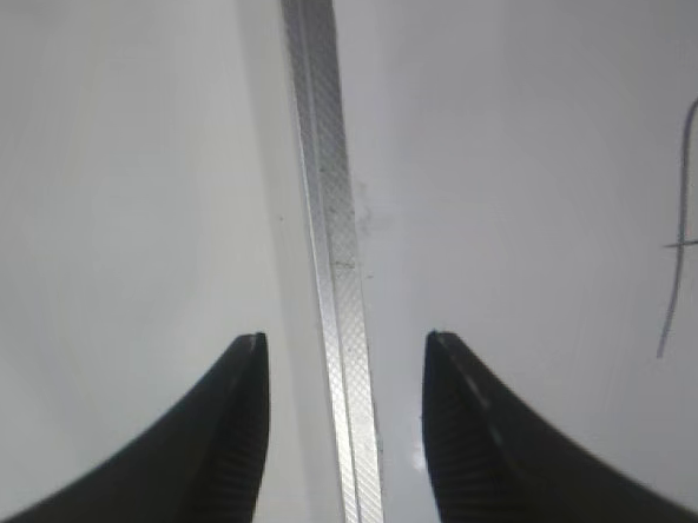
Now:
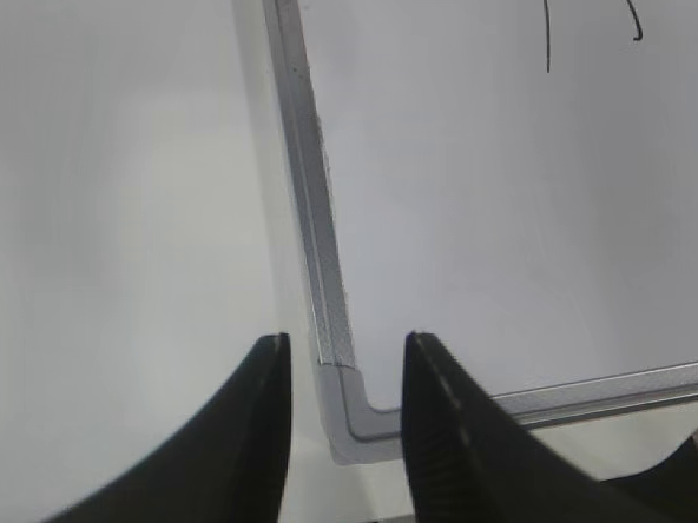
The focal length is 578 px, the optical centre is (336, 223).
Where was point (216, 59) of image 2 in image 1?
[253, 319]
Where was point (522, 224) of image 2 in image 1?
hidden
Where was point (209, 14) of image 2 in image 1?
[244, 266]
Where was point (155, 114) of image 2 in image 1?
[179, 380]
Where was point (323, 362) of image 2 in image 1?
out of view
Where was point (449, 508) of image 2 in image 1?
on the gripper
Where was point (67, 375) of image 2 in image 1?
out of view
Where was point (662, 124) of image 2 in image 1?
out of view
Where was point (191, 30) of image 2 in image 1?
[221, 284]
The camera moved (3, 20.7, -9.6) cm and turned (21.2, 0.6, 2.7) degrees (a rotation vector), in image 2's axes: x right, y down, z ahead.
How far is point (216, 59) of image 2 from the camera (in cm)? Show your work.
Match in image 1: (253, 319)
Lens distortion: small
With the camera's turn undone = (253, 319) rotated by (-21.2, -0.6, -2.7) degrees = (245, 570)
Shift in y = 570 − 59 = 511 px
Pixels from centre = 570 − 223 = 347 px
Depth = (focal length × move down − pixels from centre × move ahead) / shift = (578 × 20.7 − 347 × (-9.6)) / 511 = (11964.6 − (-3331.2)) / 511 = 15295.8 / 511 = 29.9 cm
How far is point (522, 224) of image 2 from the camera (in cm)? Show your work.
Match in image 1: hidden, so can't triangulate
Depth by eye ≈ 30.2 cm
